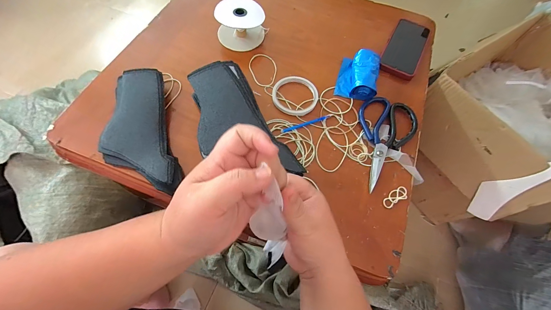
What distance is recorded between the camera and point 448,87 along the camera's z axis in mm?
528

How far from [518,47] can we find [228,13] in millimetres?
815

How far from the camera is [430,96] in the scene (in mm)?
555

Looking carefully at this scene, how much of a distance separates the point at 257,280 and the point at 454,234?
0.61 metres

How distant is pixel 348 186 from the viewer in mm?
413

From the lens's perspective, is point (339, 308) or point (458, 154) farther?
point (458, 154)

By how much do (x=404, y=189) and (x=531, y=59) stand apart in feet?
2.13

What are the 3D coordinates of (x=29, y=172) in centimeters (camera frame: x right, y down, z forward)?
(-58.3, 4.2, 58.6)

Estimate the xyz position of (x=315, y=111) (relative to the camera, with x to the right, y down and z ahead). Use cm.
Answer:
(7.8, -8.4, 47.7)

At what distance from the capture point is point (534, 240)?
57.5 cm

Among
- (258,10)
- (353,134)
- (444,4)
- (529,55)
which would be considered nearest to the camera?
(353,134)

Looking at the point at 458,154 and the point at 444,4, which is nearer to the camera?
the point at 458,154

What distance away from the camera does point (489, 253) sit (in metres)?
0.62

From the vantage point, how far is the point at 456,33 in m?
1.29

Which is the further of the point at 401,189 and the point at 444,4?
the point at 444,4

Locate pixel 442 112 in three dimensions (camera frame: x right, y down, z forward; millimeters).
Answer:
(373, -94, 552)

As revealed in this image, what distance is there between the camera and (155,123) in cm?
42.2

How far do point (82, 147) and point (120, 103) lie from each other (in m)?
0.10

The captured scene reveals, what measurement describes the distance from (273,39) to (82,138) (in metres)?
0.42

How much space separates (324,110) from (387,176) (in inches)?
6.59

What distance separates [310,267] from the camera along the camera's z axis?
0.26m

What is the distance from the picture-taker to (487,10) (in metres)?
1.23

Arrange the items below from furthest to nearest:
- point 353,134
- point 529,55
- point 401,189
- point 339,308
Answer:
point 529,55
point 353,134
point 401,189
point 339,308
